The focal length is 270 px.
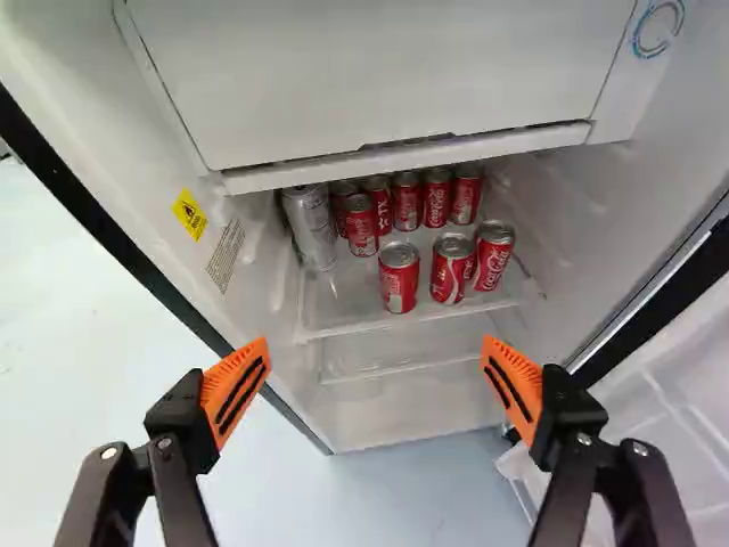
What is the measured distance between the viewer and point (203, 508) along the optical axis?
0.084 m

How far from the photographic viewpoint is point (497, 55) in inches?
7.58

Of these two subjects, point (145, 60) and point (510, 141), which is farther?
point (510, 141)

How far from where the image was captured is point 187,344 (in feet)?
2.954

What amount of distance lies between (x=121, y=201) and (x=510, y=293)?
46.5 cm

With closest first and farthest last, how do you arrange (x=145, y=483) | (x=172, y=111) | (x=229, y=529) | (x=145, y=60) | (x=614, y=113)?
1. (x=145, y=483)
2. (x=145, y=60)
3. (x=172, y=111)
4. (x=614, y=113)
5. (x=229, y=529)

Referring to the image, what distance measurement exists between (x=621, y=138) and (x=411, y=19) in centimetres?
23.1

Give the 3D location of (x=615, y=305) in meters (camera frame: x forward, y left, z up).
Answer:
(0.310, -0.278, -0.025)

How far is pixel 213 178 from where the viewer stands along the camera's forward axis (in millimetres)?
236

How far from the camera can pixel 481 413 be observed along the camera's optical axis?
664mm

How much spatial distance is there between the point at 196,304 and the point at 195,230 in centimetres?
5.8

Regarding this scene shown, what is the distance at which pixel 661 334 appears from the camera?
8.33 inches

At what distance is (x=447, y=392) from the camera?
69.5 centimetres

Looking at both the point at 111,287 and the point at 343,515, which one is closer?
the point at 343,515

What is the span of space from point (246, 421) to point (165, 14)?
2.605 ft

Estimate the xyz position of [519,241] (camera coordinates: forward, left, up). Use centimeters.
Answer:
(46.2, -24.7, 7.3)

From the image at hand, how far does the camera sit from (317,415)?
1.627 ft
